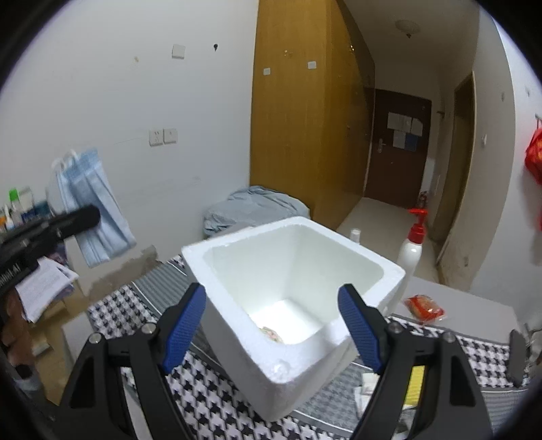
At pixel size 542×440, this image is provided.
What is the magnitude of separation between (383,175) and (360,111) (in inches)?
60.62

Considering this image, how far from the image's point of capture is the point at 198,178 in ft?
4.015

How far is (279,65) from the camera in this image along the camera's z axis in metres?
1.126

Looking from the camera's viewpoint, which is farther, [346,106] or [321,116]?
[346,106]

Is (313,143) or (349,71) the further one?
(349,71)

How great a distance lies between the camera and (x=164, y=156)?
3.184 feet

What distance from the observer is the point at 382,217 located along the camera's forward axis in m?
2.714

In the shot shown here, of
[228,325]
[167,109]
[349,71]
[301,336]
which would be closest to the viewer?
[228,325]

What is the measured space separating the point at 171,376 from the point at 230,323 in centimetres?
19.2

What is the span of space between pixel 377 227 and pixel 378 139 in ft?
5.591

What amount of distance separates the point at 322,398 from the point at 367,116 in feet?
10.408

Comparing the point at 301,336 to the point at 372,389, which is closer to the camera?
the point at 372,389

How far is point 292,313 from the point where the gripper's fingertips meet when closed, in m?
0.207

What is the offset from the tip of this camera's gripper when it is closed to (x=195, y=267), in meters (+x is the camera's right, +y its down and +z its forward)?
(-0.072, -0.002, 0.053)

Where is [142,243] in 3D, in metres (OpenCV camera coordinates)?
(-0.728, 0.073, 1.010)

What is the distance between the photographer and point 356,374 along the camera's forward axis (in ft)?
0.727

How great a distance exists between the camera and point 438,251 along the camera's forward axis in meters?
1.871

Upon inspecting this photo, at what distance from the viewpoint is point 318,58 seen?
0.975 meters

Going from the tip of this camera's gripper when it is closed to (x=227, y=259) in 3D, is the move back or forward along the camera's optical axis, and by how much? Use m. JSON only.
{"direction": "forward", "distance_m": 0.105}

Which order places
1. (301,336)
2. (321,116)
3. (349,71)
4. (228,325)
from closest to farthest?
(228,325), (301,336), (321,116), (349,71)

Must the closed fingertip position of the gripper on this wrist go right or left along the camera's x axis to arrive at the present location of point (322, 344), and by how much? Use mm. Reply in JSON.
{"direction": "right", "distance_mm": 31}

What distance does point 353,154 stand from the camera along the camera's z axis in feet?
6.944

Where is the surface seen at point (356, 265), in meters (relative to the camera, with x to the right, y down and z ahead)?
(0.097, 0.039, 0.221)

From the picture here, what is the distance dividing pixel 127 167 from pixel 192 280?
96.4 centimetres

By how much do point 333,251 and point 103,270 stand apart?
3.733 ft

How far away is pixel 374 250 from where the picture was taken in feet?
6.336

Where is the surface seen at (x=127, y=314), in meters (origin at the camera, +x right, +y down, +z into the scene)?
(-0.261, 0.152, 0.288)
